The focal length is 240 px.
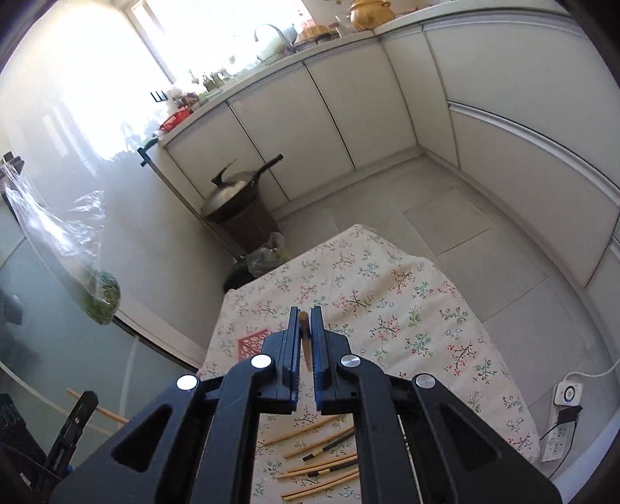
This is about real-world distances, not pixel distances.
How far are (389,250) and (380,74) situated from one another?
37.89 inches

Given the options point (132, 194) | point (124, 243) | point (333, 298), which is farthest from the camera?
point (132, 194)

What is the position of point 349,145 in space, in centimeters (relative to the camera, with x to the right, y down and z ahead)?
(22.5, -58.0, 114.1)

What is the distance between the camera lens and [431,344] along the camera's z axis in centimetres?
34.7

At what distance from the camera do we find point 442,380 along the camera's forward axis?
29.4cm

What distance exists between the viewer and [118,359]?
367 millimetres

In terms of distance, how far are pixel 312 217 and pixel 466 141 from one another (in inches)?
34.07

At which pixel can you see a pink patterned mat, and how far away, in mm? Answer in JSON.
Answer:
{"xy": [254, 343], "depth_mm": 417}

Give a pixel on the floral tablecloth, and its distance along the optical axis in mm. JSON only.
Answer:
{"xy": [388, 295], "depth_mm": 457}

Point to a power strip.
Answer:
(558, 442)

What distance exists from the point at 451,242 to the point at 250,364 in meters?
0.885

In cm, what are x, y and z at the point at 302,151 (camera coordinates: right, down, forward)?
(-1.9, -53.7, 113.9)

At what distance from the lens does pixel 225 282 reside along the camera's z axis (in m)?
1.113

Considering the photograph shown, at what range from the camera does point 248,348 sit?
1.354 ft

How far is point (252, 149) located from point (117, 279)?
0.866 meters

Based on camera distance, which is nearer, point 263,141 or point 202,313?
point 202,313

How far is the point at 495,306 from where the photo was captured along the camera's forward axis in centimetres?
53.2

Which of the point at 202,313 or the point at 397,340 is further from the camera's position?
the point at 202,313

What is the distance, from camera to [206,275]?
39.71 inches

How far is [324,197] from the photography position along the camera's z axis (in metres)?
1.345
